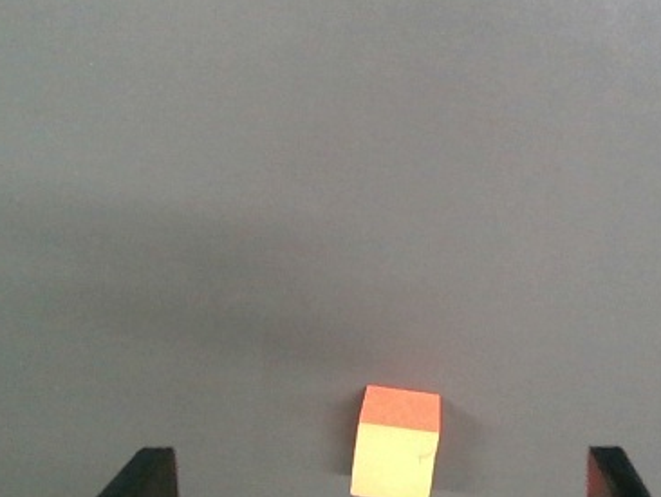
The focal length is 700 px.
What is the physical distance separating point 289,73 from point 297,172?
74 millimetres

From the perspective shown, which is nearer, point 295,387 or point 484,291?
point 484,291

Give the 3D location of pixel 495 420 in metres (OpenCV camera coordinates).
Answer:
(0.136, 0.141, 0.567)

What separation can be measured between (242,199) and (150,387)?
181 mm

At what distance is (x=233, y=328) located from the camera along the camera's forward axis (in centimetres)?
57.9

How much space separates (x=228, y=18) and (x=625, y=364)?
405mm

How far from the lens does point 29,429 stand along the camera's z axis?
0.631 metres

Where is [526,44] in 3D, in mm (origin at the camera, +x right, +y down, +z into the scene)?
(141, -148, 487)

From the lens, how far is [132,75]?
0.537 metres

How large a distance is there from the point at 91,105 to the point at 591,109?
375 mm

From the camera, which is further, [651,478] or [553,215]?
[651,478]

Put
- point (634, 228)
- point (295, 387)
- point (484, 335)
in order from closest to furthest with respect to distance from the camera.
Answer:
point (634, 228) < point (484, 335) < point (295, 387)

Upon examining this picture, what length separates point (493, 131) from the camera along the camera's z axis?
507 millimetres

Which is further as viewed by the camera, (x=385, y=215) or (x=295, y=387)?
(x=295, y=387)

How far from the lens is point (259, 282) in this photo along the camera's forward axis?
56.6 cm

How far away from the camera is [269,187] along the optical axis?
1.783 feet

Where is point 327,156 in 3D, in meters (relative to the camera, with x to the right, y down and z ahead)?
(-0.001, -0.070, 0.531)

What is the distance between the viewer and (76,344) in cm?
60.4

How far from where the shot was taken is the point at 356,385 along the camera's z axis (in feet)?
1.892

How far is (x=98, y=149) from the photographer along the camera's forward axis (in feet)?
1.825

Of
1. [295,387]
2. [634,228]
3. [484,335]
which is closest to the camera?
[634,228]

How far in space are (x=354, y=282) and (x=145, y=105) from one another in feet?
0.682

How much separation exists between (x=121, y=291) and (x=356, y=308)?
18.9 centimetres
